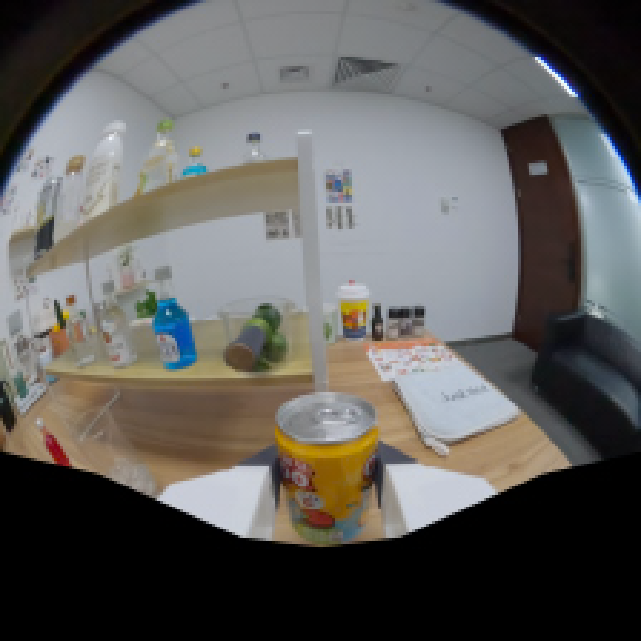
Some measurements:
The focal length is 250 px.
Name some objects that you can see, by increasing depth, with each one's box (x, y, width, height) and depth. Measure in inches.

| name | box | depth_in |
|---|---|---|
| green fruit | [243, 318, 29, 25] | 7.5 |
| clear plastic container | [217, 295, 78, 77] | 7.5 |
| wooden shelf | [29, 157, 271, 121] | 7.5 |
| green fruit | [255, 303, 28, 29] | 7.8 |
| blue liquid bottle | [152, 266, 45, 103] | 8.0 |
| green fruit | [263, 332, 26, 31] | 8.0 |
| green fruit | [252, 355, 20, 17] | 8.1 |
| wooden shelf | [46, 315, 266, 74] | 8.4 |
| blue liquid bottle | [183, 146, 23, 31] | 9.8 |

